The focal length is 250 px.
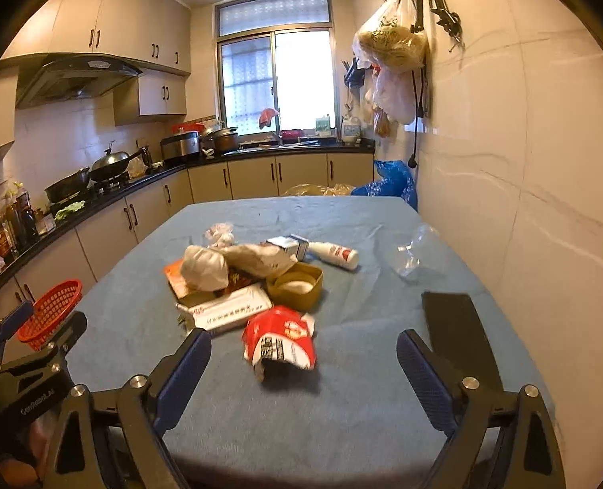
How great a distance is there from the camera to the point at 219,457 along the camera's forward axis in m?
0.13

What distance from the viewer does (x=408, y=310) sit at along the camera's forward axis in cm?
28.2

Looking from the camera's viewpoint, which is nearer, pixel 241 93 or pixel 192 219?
pixel 192 219

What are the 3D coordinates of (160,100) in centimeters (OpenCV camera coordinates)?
(-118.8, -124.3, 155.1)

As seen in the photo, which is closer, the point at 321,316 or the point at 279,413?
the point at 279,413

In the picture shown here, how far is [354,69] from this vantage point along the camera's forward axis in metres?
1.33

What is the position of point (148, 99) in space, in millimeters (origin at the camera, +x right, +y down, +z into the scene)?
(-1199, -1170, 1392)

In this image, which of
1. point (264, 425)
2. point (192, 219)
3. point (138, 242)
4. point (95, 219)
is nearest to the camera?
point (264, 425)

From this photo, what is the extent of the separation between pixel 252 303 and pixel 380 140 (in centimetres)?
147.2

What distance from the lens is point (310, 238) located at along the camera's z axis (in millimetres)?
486

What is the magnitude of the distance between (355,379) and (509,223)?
0.43 m

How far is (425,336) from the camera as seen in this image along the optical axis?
0.24 meters

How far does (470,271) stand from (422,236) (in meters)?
0.12

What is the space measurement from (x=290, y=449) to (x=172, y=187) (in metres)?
1.78

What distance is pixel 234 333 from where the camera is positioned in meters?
0.27

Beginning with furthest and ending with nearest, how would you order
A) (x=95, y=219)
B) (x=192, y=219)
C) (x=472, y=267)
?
(x=95, y=219) > (x=192, y=219) > (x=472, y=267)

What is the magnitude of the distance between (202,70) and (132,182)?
1.50 meters

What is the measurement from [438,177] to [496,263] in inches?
14.90

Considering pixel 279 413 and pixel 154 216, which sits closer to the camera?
pixel 279 413

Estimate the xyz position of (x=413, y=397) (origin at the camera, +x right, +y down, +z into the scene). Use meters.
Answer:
(0.103, 0.138, 0.174)

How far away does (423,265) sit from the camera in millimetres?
372

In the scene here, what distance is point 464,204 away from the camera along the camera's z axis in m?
0.54

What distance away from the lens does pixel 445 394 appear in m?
0.06
